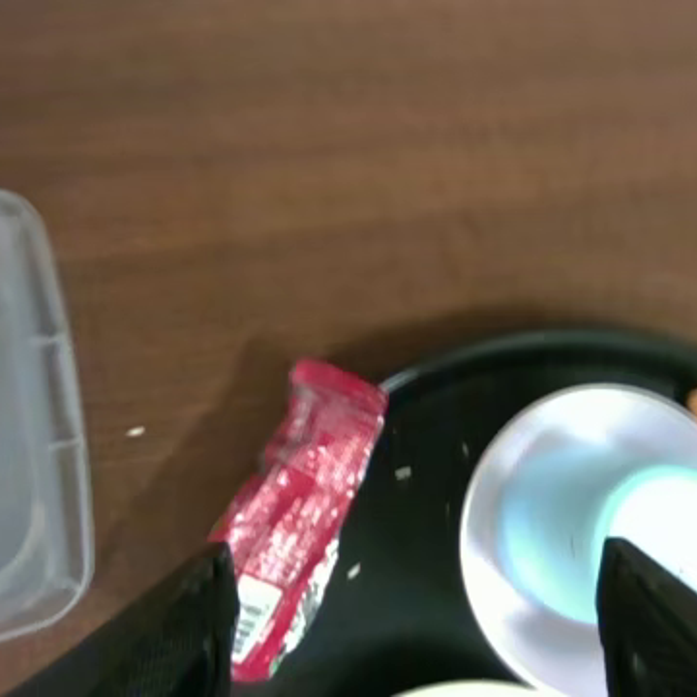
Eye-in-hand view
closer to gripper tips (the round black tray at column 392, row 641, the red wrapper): the red wrapper
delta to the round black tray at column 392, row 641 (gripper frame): left: 0.5 inches; down: 6.3 inches; forward: 4.6 inches
